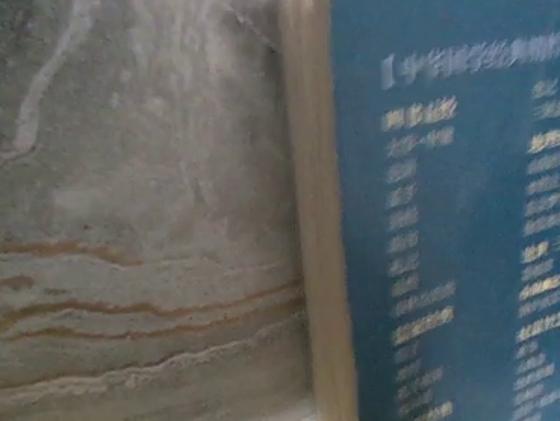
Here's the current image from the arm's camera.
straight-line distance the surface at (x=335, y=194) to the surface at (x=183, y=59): 2.7 centimetres
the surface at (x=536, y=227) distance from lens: 9.9 centimetres
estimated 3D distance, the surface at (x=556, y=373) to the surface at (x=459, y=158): 5.1 centimetres
